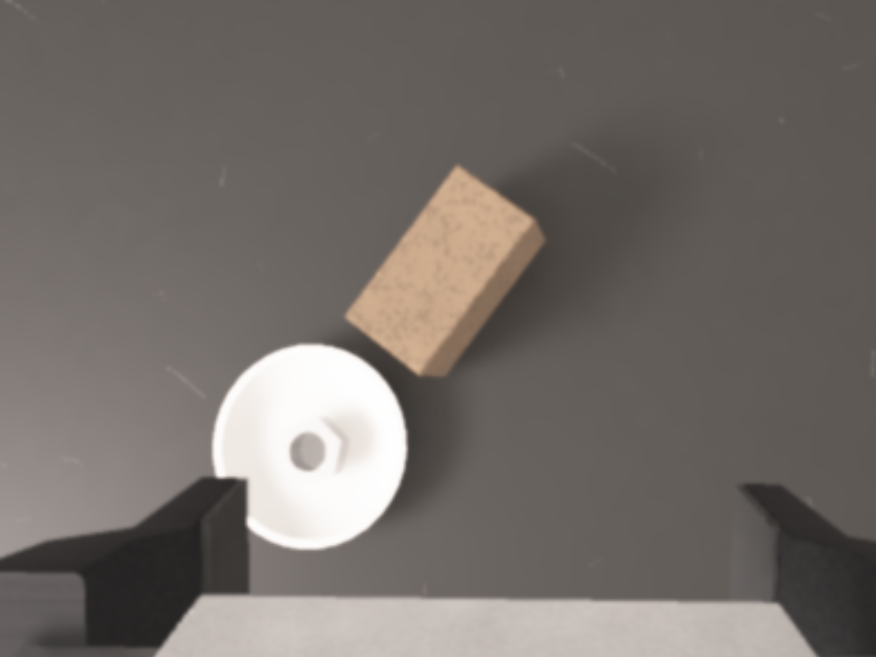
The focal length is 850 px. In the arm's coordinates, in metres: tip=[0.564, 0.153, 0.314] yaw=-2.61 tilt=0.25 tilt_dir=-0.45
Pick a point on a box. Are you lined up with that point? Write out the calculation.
Box: pixel (446, 275)
Spot straight below the gripper: (567, 445)
Offset right in the image: about -0.043 m
Offset up in the image: about 0.066 m
Image right, in the arm's axes = (cos(yaw), sin(yaw)) = (cos(-2.61), sin(-2.61)) = (-0.862, -0.507)
Image up, in the arm's axes = (-sin(yaw), cos(yaw)) = (0.507, -0.862)
Move = offset right * image right + offset up * image up = -0.043 * (-0.862, -0.507) + 0.066 * (0.507, -0.862) = (0.071, -0.035) m
Goal = tip + move = (0.564, 0.153) + (0.071, -0.035) = (0.635, 0.118) m
Distance to move = sqrt(0.071^2 + (-0.035)^2) = 0.079 m
Lined up (within 0.02 m)? 0.079 >= 0.02, so no
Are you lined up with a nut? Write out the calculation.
Nut: pixel (293, 450)
Spot straight below the gripper: (567, 445)
Offset right in the image: about -0.115 m
Offset up in the image: about -0.004 m
Image right, in the arm's axes = (cos(yaw), sin(yaw)) = (cos(-2.61), sin(-2.61)) = (-0.862, -0.507)
Image up, in the arm's axes = (-sin(yaw), cos(yaw)) = (0.507, -0.862)
Move = offset right * image right + offset up * image up = -0.115 * (-0.862, -0.507) + (-0.004) * (0.507, -0.862) = (0.097, 0.062) m
Goal = tip + move = (0.564, 0.153) + (0.097, 0.062) = (0.661, 0.215) m
Distance to move = sqrt(0.097^2 + 0.062^2) = 0.115 m
Lined up (within 0.02 m)? 0.115 >= 0.02, so no
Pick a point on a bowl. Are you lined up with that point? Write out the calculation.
Bowl: pixel (297, 399)
Spot straight below the gripper: (567, 445)
Offset right in the image: about -0.118 m
Offset up in the image: about 0.017 m
Image right, in the arm's axes = (cos(yaw), sin(yaw)) = (cos(-2.61), sin(-2.61)) = (-0.862, -0.507)
Image up, in the arm's axes = (-sin(yaw), cos(yaw)) = (0.507, -0.862)
Move = offset right * image right + offset up * image up = -0.118 * (-0.862, -0.507) + 0.017 * (0.507, -0.862) = (0.110, 0.045) m
Goal = tip + move = (0.564, 0.153) + (0.110, 0.045) = (0.674, 0.198) m
Distance to move = sqrt(0.110^2 + 0.045^2) = 0.119 m
Lined up (within 0.02 m)? 0.119 >= 0.02, so no
